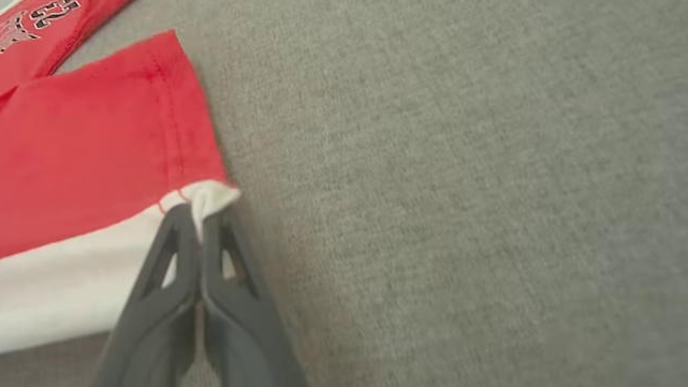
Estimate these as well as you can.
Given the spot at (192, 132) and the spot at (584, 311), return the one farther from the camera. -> spot at (192, 132)
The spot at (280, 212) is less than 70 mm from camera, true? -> no
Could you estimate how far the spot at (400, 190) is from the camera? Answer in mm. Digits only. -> 156
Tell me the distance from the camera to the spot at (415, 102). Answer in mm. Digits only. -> 174
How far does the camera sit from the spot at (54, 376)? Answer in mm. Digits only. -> 148
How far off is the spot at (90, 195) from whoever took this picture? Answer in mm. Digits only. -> 181
